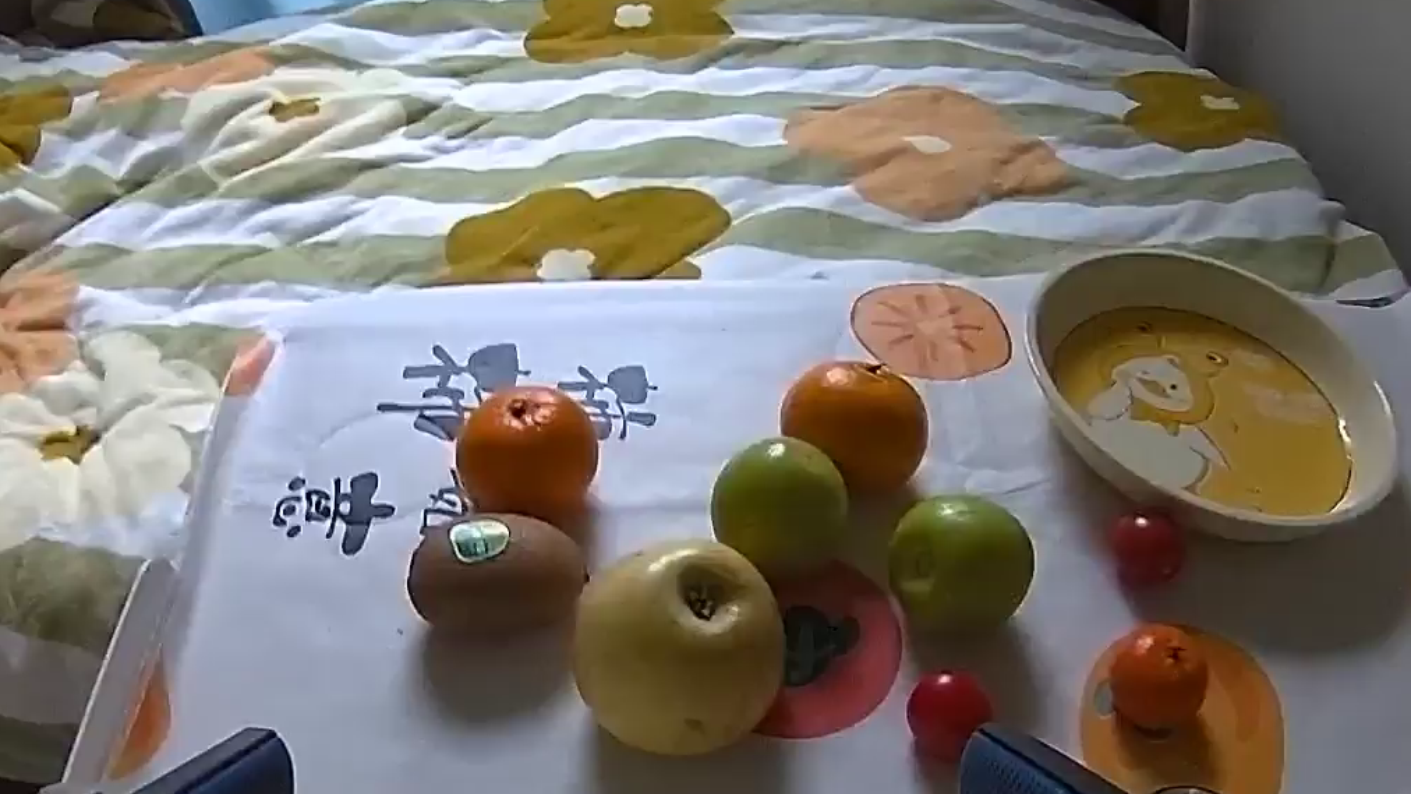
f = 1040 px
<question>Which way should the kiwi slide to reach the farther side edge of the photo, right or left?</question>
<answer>right</answer>
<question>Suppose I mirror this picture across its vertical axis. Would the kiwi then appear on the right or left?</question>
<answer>right</answer>
